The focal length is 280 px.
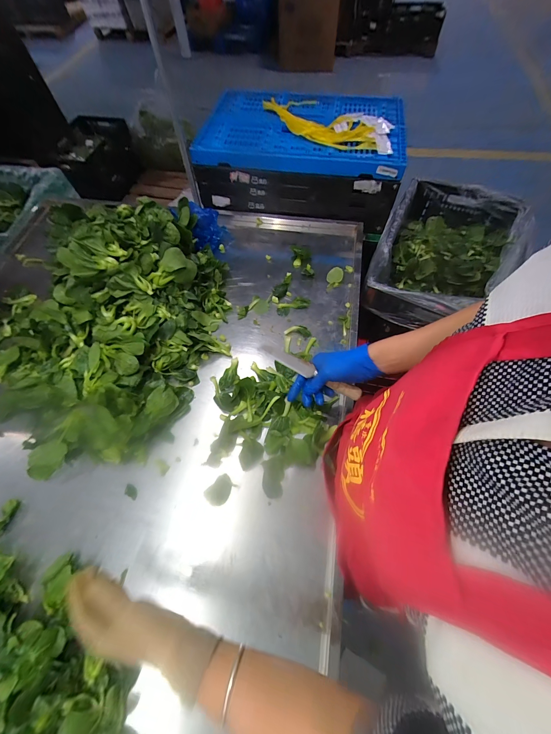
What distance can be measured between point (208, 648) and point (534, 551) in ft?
1.22

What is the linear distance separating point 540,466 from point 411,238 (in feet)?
3.00

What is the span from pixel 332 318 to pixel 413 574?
0.60 meters

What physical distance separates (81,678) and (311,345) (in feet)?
2.30

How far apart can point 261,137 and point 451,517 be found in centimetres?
94.6

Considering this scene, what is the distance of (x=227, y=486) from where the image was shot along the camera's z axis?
1.765 ft

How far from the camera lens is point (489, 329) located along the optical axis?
0.724 ft

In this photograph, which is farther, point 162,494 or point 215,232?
point 215,232

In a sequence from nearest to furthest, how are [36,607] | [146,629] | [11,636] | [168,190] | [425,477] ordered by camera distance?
[425,477] < [146,629] < [11,636] < [36,607] < [168,190]

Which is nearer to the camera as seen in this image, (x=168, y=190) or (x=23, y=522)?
(x=23, y=522)

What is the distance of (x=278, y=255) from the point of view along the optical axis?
100.7 cm

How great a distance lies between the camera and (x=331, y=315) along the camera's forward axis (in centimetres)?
72.5

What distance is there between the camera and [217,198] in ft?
2.79

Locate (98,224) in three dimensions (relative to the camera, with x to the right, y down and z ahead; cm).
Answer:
(-40.1, -32.4, 63.6)

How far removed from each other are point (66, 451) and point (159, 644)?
1.316 feet

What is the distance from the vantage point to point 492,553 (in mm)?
159

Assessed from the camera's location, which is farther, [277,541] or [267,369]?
[267,369]

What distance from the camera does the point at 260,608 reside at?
48.2 cm

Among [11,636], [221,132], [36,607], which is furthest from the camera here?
[221,132]

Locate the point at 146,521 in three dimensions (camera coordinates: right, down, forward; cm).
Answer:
(-24.5, 29.4, 53.5)

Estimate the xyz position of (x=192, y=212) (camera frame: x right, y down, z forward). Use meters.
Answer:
(-0.217, -0.403, 0.734)

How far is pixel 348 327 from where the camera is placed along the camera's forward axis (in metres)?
0.69

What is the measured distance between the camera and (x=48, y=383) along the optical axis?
0.59 meters
